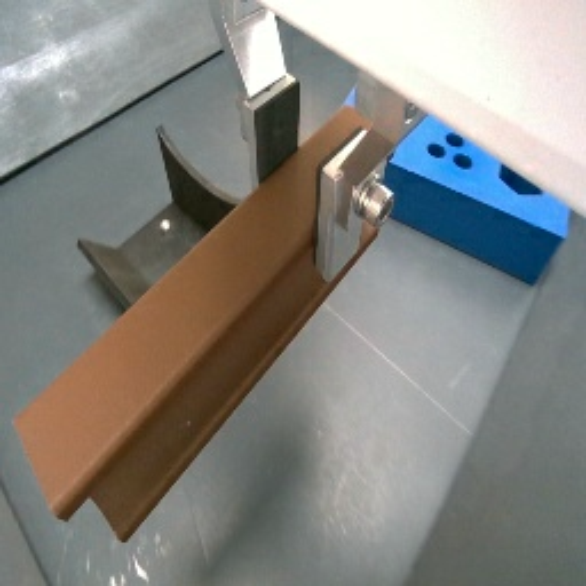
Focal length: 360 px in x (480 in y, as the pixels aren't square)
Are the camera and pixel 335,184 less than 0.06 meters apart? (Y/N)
N
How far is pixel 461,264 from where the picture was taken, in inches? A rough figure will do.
14 inches
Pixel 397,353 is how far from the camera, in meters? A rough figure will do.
0.31 meters
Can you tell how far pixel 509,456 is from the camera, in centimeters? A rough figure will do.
23 centimeters
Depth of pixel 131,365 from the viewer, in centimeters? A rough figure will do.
11 centimeters
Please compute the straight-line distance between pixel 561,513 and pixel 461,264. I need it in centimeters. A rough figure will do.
20 centimeters
